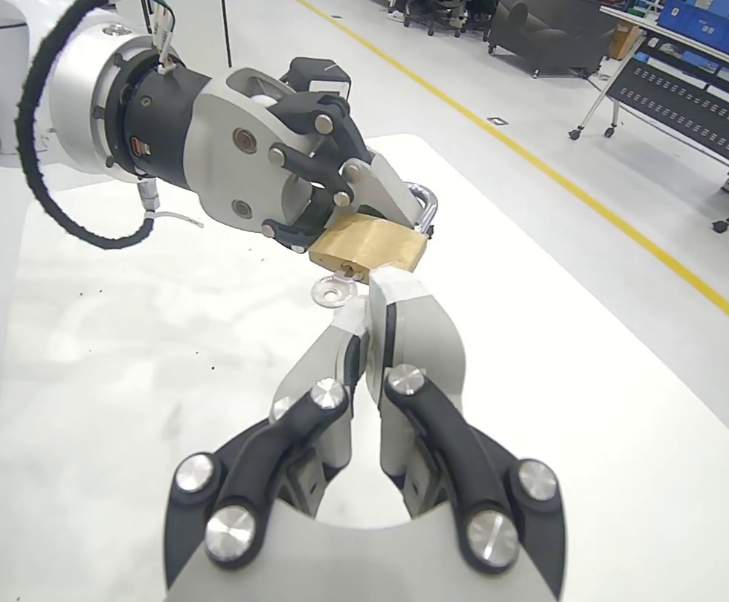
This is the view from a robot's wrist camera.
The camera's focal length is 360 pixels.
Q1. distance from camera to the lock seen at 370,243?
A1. Maybe 163 mm.

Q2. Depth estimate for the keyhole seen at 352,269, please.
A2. Estimated at 163 mm.

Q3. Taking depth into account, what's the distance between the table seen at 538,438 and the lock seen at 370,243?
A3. They're about 252 mm apart.

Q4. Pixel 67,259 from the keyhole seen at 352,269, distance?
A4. Best guess: 393 mm.

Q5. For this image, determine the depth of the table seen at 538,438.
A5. It's about 307 mm away.

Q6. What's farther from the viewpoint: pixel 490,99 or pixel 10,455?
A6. Pixel 490,99 is the farther one.

